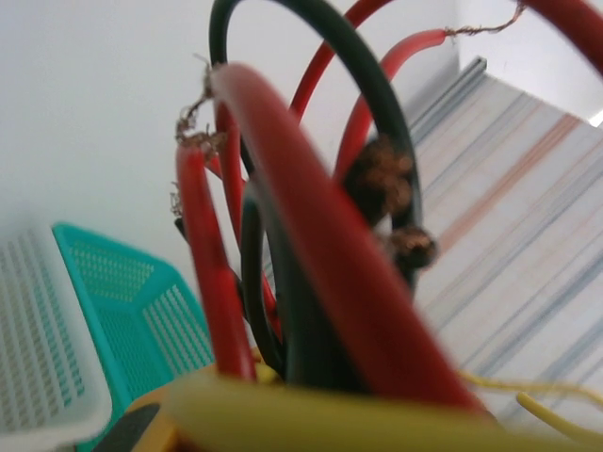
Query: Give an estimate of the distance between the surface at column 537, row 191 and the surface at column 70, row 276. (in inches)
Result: 33.5 inches
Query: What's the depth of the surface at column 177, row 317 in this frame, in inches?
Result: 26.1 inches
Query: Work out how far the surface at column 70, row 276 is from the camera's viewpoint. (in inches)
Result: 17.5 inches
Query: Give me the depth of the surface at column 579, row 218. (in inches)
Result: 27.9 inches
